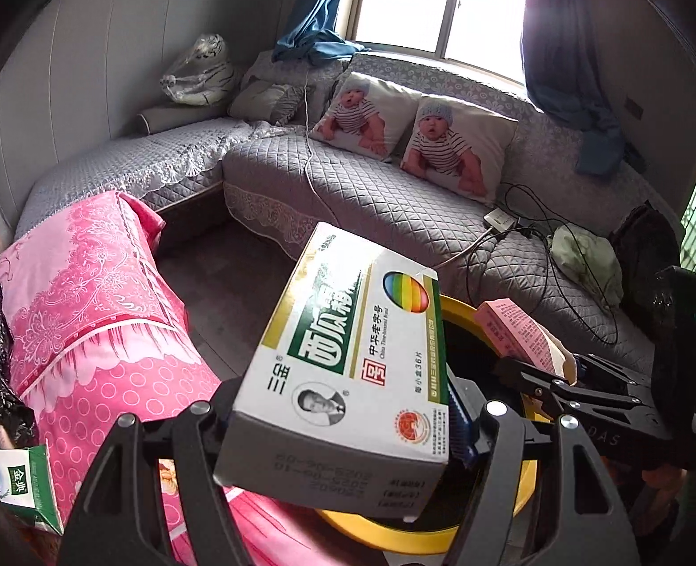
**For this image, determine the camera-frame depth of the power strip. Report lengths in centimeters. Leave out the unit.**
73.5

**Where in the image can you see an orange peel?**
not in view

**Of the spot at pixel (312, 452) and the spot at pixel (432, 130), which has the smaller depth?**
spot at pixel (312, 452)

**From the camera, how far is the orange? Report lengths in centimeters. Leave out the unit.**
can't see any orange

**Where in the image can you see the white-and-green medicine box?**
(353, 349)

